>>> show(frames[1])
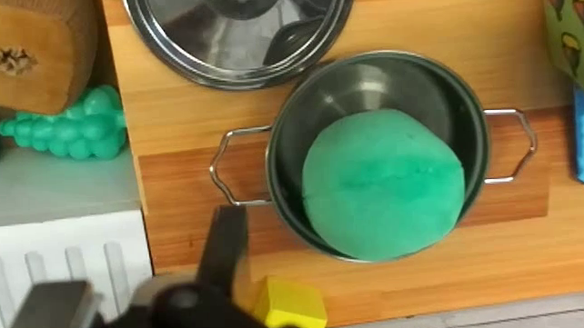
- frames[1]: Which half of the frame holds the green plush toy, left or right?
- right
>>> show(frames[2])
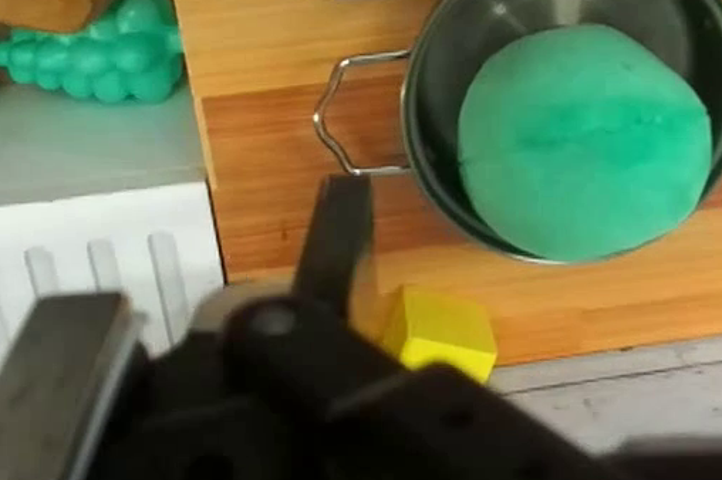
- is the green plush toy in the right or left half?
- right
